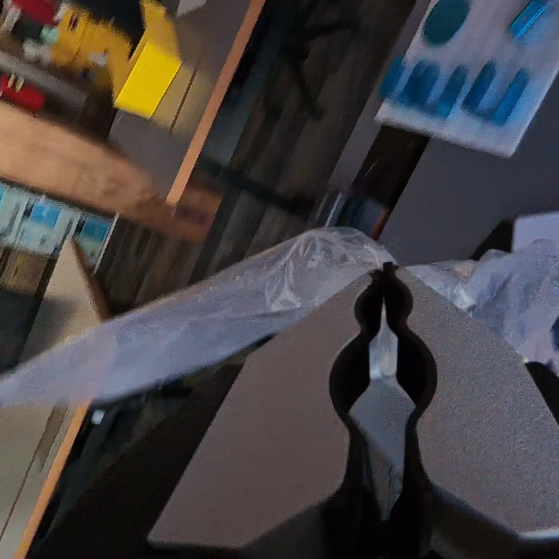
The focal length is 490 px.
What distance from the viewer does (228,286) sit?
0.178 meters

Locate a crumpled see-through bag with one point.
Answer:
(186,329)

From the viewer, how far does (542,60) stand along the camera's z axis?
54.7cm

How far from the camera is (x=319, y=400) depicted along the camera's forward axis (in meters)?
0.085

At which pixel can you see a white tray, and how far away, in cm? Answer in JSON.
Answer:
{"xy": [514, 1], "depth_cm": 60.7}

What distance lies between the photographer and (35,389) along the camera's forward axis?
0.201 m

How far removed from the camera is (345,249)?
0.545 ft

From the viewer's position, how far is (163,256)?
133.92 inches

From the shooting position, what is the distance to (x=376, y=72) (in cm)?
206.9
